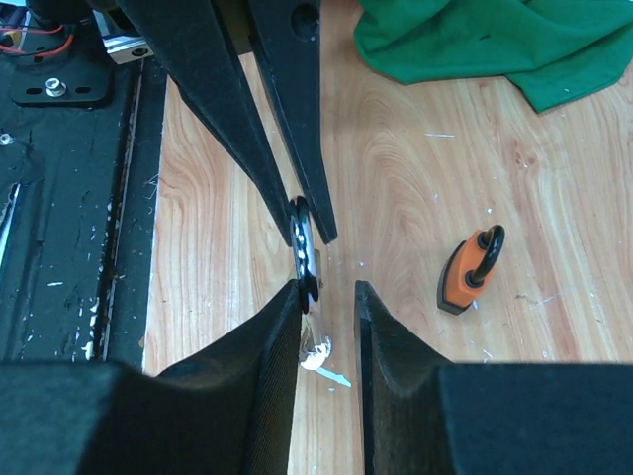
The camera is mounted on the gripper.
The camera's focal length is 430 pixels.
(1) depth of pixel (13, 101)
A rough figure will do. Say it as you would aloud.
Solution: three hundred thirty-two millimetres
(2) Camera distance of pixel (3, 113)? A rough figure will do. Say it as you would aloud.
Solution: three hundred twenty-nine millimetres
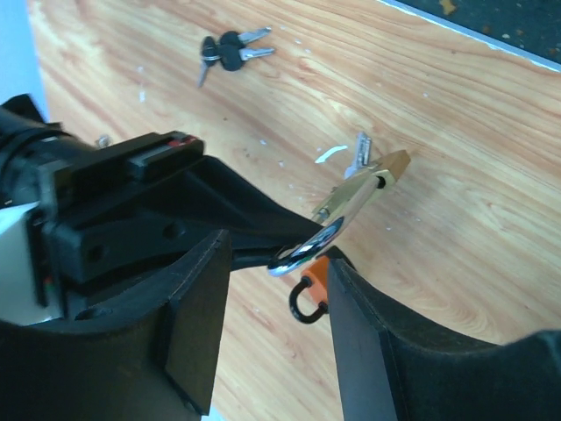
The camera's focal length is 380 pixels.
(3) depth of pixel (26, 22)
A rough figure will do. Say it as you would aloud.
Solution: six hundred nineteen millimetres
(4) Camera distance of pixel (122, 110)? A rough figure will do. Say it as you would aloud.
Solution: four hundred eighty-five millimetres
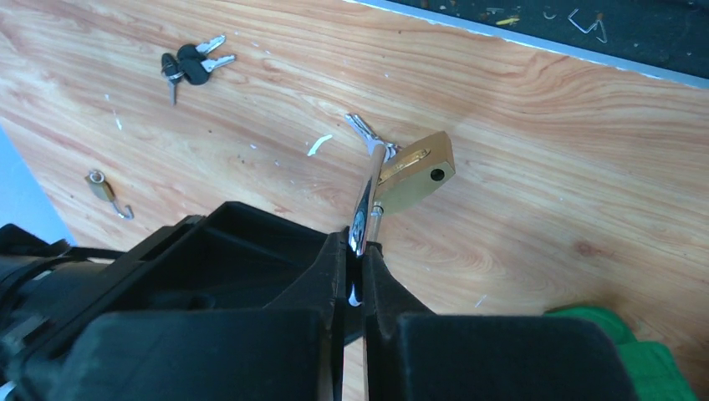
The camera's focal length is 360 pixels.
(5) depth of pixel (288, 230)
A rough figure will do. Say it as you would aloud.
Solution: one hundred seventy-three millimetres
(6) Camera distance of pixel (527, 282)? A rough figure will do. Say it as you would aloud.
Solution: two hundred eighty-four millimetres
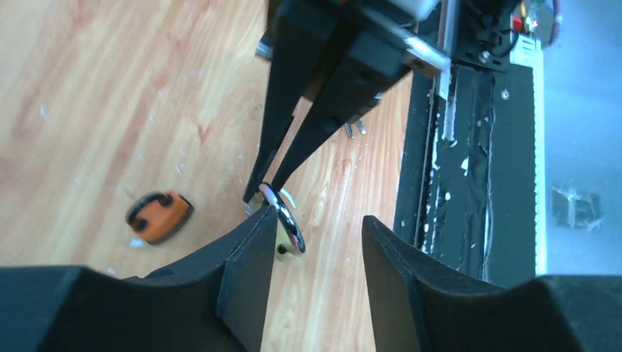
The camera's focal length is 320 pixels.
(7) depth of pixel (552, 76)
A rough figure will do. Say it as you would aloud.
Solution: three hundred ninety-one millimetres
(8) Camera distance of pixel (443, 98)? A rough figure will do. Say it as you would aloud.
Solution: three hundred sixty-three millimetres
